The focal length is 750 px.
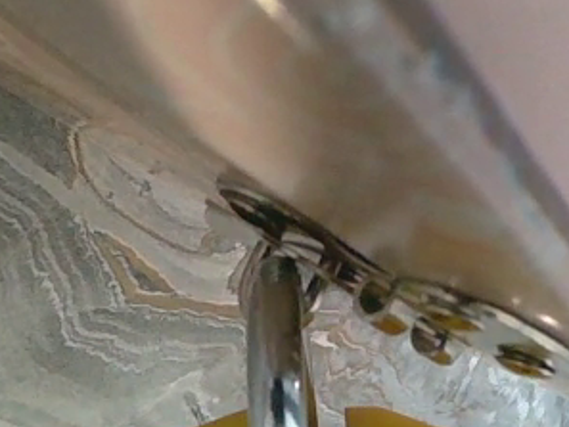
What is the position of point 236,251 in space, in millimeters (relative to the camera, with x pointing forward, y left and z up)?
(147, 9, -7)

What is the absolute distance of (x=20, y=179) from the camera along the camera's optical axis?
0.110 meters

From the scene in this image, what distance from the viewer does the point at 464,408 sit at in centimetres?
24.7

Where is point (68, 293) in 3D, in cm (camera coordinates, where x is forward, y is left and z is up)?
(12.2, 3.5, -1.3)

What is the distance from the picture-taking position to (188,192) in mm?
134

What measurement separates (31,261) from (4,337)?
0.012m

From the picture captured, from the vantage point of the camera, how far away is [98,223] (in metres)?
0.122

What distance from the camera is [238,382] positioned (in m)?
0.159

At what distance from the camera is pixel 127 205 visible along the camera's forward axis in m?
0.126

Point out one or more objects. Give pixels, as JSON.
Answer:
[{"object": "hasp", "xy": [393, 290]}]

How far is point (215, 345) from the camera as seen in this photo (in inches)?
5.95

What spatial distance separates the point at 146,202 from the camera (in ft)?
0.420

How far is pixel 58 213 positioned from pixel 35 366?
0.025m
